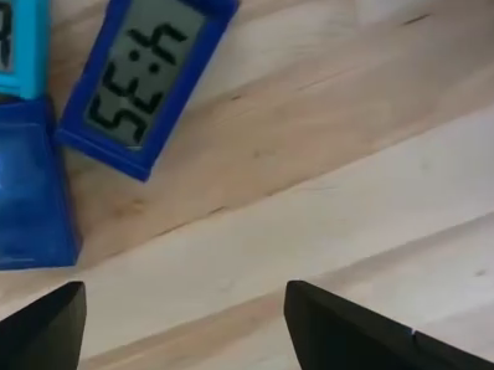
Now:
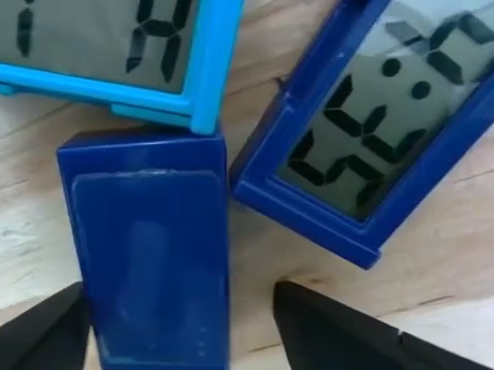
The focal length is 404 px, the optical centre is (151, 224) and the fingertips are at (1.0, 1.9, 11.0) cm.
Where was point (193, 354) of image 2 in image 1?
[48, 251]
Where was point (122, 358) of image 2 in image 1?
[3, 259]
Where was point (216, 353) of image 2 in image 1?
[63, 249]
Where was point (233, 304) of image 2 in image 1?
[84, 223]
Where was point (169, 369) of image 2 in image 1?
[36, 265]
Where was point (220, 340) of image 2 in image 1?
[65, 242]
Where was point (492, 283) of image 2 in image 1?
[249, 196]
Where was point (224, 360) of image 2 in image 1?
[72, 256]
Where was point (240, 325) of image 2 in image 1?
[92, 238]
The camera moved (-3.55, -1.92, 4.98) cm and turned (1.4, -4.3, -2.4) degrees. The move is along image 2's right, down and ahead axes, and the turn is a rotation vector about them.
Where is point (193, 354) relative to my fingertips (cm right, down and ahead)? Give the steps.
Same point in image 1: (48, 251)
Lens distortion: small
Corrected for the turn = (48, 251) rotated by (-1.4, 4.3, 2.4) degrees = (78, 257)
Parallax in x = 78 − 193 = -115 px
Pixels from centre = 78 − 151 = -73 px
Depth = (focal length × move right − pixels from centre × move ahead) / parallax = (404 × (-3.55) − (-73) × 4.98) / (-115) = (-1434.2 − (-363.54)) / (-115) = -1070.66 / (-115) = 9.3 cm
Right of the camera = (x − centre x) × depth / focal length = (193 − 151) × 9.3 / 404 = 1.0 cm
Down from the camera = (y − centre y) × depth / focal length = (354 − 224) × 9.3 / 404 = 3.0 cm
From the fingertips = (right, down, depth) − fingertips = (1.0, 3.0, 9.3) − (1.0, 1.9, 11.0) = (0.0, 1.1, -1.7) cm
Between the fingers? yes
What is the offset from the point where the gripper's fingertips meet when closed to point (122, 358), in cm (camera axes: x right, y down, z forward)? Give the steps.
Same point in image 1: (3, 259)
Lens distortion: small
Corrected for the turn = (3, 259) rotated by (-1.4, 4.3, 2.4) degrees = (35, 263)
Parallax in y = 263 − 358 = -95 px
Pixels from centre = 263 − 224 = 39 px
Depth = (focal length × move down − pixels from centre × move ahead) / parallax = (404 × (-1.92) − 39 × 4.98) / (-95) = (-775.68 − 194.22) / (-95) = -969.9 / (-95) = 10.2 cm
Right of the camera = (x − centre x) × depth / focal length = (122 − 151) × 10.2 / 404 = -0.7 cm
Down from the camera = (y − centre y) × depth / focal length = (358 − 224) × 10.2 / 404 = 3.4 cm
From the fingertips = (right, down, depth) − fingertips = (-0.7, 3.4, 10.2) − (1.0, 1.9, 11.0) = (-1.7, 1.5, -0.8) cm
Between the fingers? maybe
